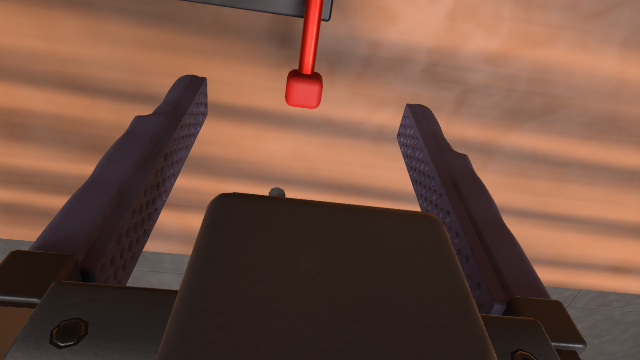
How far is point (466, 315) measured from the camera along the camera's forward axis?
0.131ft

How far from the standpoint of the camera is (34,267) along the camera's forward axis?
0.071 metres

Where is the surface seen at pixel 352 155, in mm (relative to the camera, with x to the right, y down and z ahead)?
(22, -17, 274)

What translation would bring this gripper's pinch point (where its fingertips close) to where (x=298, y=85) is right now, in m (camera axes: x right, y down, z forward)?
(-0.005, -0.015, 0.024)

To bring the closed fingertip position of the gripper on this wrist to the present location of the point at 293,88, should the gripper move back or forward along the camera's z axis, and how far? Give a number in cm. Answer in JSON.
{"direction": "forward", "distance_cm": 2.5}

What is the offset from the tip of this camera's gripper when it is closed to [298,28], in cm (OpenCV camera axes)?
(-0.6, -5.6, 5.8)

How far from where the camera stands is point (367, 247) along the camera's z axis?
0.150 feet

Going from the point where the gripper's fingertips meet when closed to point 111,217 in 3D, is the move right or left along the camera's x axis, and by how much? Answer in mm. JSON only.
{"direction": "left", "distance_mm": 41}

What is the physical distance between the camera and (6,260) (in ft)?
0.235

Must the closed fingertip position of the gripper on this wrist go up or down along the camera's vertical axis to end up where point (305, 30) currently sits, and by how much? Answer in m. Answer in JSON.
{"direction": "up", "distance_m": 0.039}

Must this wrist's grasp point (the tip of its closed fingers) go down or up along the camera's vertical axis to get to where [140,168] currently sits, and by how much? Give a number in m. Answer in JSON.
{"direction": "down", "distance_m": 0.027}

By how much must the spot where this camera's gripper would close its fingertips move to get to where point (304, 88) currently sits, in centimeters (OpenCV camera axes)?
(-0.2, -1.4, 2.5)

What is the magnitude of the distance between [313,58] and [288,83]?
17mm

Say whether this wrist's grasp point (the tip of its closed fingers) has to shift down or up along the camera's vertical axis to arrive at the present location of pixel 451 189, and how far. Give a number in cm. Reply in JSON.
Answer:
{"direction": "down", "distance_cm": 3.3}

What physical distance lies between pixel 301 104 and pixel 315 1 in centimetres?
4.7

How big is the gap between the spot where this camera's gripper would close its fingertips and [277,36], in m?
0.082

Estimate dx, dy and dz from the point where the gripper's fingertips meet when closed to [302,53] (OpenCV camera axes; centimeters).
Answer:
(-0.3, -3.1, 2.4)

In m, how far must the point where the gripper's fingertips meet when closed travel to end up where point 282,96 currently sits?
0.087

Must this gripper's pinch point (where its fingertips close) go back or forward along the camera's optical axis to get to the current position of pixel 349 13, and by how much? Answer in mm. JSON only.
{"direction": "forward", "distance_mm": 53}
